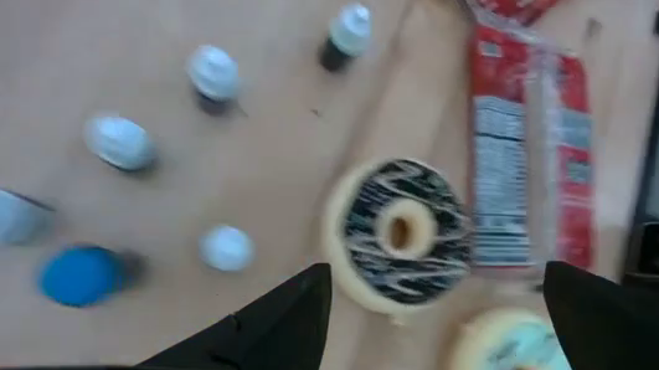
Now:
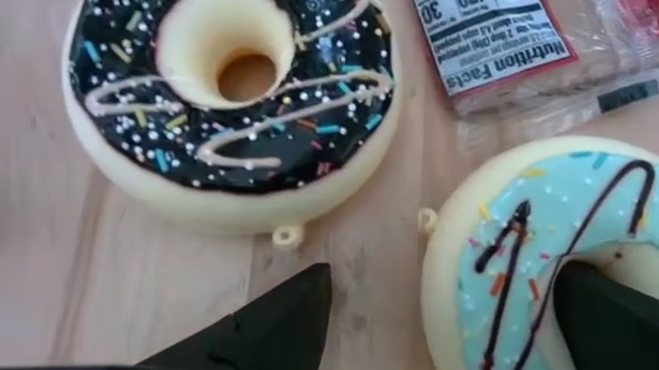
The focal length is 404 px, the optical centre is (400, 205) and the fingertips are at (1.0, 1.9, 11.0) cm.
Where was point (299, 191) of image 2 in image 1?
[416, 306]
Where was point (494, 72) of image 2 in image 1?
[497, 261]
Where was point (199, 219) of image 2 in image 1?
[369, 304]
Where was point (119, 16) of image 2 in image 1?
[368, 203]
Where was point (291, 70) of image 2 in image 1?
[429, 250]
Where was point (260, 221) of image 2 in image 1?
[393, 312]
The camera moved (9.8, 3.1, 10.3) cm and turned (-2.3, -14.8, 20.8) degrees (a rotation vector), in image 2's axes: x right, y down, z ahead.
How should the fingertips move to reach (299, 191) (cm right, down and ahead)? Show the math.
Match in image 1: (416, 306)
Lens distortion: small
With the camera's turn undone = (416, 306) rotated by (2.3, 14.8, -20.8) degrees = (556, 262)
Shift in x = 556 − 299 = 257 px
Pixels from centre = 556 − 400 = 156 px
Depth = (focal length × move right − pixels from centre × move ahead) ÷ shift = (404 × 9.8 − 156 × 10.3) ÷ 257 = (3959.2 − 1606.8) ÷ 257 = 2352.4 ÷ 257 = 9.2 cm
Right of the camera = (x − centre x) × depth ÷ focal length = (299 − 400) × 9.2 ÷ 404 = -2.3 cm
Down from the camera = (y − centre y) × depth ÷ focal length = (191 − 205) × 9.2 ÷ 404 = -0.3 cm
Offset = (right, down, depth) − fingertips = (-2.3, -0.3, 9.2) − (1.0, 1.9, 11.0) = (-3.3, -2.2, -1.8) cm
Is that point where the fingertips would close? no
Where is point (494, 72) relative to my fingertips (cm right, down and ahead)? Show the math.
Match in image 1: (497, 261)
Lens distortion: small
With the camera's turn undone = (497, 261) rotated by (2.3, 14.8, -20.8) degrees = (627, 188)
Shift in x = 627 − 494 = 133 px
Pixels from centre = 627 − 400 = 227 px
Depth = (focal length × move right − pixels from centre × move ahead) ÷ shift = (404 × 9.8 − 227 × 10.3) ÷ 133 = (3959.2 − 2338.1) ÷ 133 = 1621.1 ÷ 133 = 12.2 cm
Right of the camera = (x − centre x) × depth ÷ focal length = (494 − 400) × 12.2 ÷ 404 = 2.8 cm
Down from the camera = (y − centre y) × depth ÷ focal length = (72 − 205) × 12.2 ÷ 404 = -4.0 cm
Offset = (right, down, depth) − fingertips = (2.8, -4.0, 12.2) − (1.0, 1.9, 11.0) = (1.8, -5.9, 1.2) cm
Is that point where the fingertips would close? no
